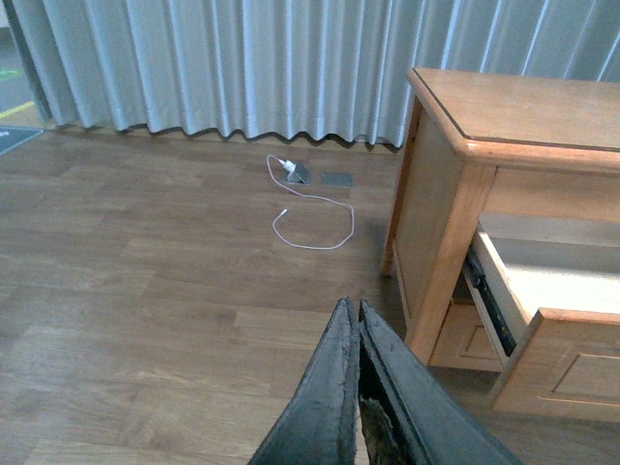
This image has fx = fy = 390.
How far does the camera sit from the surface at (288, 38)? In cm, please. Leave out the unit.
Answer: 150.6
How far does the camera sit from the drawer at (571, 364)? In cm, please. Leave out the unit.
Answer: 35.6
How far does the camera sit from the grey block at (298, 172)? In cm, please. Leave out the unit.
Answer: 145.9
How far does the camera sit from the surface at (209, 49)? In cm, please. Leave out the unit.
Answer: 156.0
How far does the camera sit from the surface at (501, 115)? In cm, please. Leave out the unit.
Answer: 48.6
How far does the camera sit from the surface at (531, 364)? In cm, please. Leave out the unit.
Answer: 36.0
